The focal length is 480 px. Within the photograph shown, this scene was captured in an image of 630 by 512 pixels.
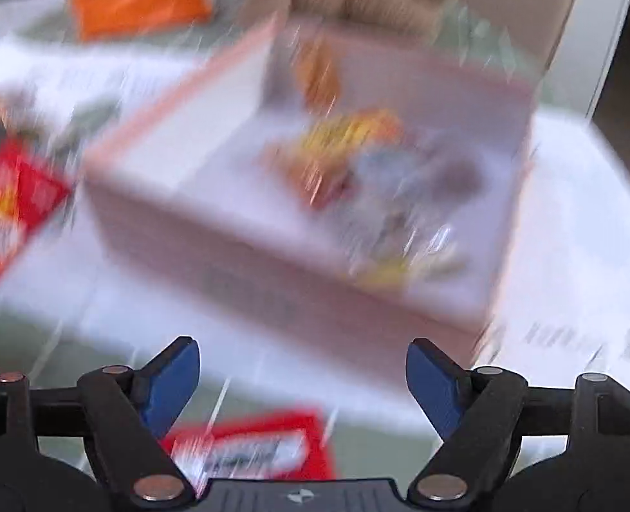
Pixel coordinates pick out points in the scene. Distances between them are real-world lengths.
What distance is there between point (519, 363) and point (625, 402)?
14.9cm

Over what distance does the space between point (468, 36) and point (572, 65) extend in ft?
3.065

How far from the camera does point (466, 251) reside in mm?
257

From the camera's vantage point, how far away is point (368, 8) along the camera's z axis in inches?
16.23

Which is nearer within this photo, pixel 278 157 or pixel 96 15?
pixel 278 157

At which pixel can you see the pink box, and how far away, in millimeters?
(269, 263), 183 millimeters

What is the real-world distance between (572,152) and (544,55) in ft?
1.371

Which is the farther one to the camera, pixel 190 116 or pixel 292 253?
pixel 190 116

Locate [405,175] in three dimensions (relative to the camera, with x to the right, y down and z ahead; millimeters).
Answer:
(51, -45, 266)

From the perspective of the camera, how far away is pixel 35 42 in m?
0.461

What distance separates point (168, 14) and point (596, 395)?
20.67 inches

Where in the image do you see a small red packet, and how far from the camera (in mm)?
(250, 443), 190 mm

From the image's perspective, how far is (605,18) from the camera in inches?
39.93

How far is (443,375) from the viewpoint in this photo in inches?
4.13

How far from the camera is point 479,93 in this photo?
0.956 feet

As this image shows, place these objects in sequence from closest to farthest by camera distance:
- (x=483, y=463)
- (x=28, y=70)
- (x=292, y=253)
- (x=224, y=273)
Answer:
(x=483, y=463)
(x=292, y=253)
(x=224, y=273)
(x=28, y=70)

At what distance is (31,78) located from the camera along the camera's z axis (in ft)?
1.316

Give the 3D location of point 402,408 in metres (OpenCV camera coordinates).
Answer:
(0.039, 0.067, 0.203)

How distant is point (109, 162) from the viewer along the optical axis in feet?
0.741
